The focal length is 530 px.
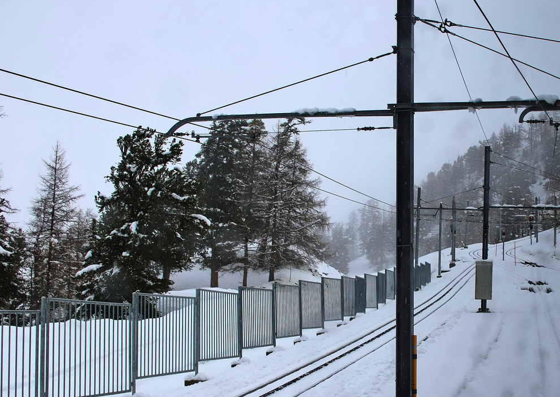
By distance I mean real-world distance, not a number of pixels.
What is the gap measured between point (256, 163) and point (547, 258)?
35.9 metres

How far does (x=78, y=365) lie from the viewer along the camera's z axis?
910 cm

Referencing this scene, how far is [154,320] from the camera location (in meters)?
10.9

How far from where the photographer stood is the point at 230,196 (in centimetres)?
4406

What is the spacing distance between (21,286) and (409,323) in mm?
36361

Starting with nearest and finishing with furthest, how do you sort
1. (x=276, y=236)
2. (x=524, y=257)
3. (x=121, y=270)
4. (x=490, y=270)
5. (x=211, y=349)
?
(x=211, y=349), (x=490, y=270), (x=121, y=270), (x=276, y=236), (x=524, y=257)

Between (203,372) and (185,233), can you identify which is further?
(185,233)

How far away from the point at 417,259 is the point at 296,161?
40.6 ft

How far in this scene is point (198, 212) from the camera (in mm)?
39846

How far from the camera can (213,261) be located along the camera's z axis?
145ft

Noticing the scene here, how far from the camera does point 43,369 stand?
835cm

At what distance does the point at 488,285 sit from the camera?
21.1 metres

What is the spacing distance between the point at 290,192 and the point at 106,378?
33321 millimetres

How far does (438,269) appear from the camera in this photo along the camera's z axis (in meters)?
48.8

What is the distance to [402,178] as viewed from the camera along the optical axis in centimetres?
824

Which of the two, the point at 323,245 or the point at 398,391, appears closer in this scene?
the point at 398,391

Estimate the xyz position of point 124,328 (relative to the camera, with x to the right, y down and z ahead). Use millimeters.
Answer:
(-2993, 2515, 10069)

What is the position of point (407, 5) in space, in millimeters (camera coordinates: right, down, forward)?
(2003, -3013, 8349)

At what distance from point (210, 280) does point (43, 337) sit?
42559 millimetres

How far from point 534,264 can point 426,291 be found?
22.9 meters

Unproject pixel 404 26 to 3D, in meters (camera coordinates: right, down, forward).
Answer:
(1.95, -2.68, 8.32)

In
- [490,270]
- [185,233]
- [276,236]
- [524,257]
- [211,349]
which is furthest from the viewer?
[524,257]

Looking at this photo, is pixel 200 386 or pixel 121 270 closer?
pixel 200 386
